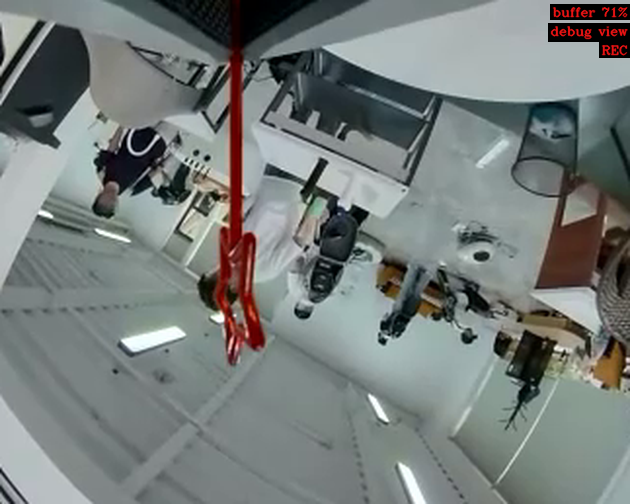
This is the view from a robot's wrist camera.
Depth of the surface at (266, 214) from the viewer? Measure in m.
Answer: The camera is 1.73 m from the surface at (266, 214).
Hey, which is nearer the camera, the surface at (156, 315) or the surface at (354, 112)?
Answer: The surface at (354, 112) is closest.
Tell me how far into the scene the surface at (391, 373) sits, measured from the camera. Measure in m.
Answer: The camera is 5.38 m from the surface at (391, 373).
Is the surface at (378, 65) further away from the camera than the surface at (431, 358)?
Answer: No.
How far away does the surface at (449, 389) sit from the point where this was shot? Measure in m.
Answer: Close to 5.18 m.
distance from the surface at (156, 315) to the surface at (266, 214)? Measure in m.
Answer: Best guess: 3.26 m.
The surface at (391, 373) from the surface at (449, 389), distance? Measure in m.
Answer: Best guess: 1.09 m.
